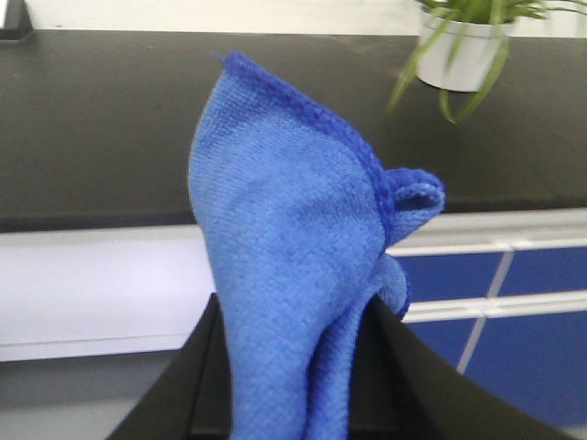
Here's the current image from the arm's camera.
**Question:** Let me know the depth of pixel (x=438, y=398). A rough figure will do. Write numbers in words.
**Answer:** Seven centimetres.

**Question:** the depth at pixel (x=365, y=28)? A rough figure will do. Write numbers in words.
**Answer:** One hundred twenty centimetres.

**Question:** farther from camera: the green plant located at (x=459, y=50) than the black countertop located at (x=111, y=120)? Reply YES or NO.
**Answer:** YES.

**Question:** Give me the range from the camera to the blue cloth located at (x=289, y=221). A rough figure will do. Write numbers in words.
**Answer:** Ten centimetres.

